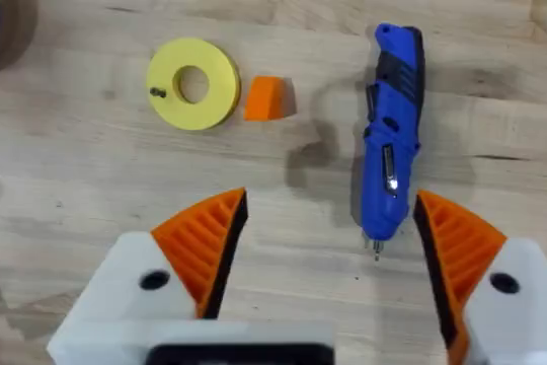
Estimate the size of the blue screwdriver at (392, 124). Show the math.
Real size ≈ 22.2 cm
Opposite edges: (382, 250), (400, 27)
Size in the image = √((400 − 382)² + (250 − 27)²) = 224 px
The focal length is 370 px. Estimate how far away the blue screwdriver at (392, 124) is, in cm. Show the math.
Distance = focal length × real size ÷ size in the image = 370 × 22.2 ÷ 224 = 36.7 cm
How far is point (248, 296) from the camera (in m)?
0.42
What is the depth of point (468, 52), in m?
0.37
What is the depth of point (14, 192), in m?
0.40
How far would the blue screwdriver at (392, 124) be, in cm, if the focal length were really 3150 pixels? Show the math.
Distance = focal length × real size ÷ size in the image = 3150 × 22.2 ÷ 224 = 312.2 cm
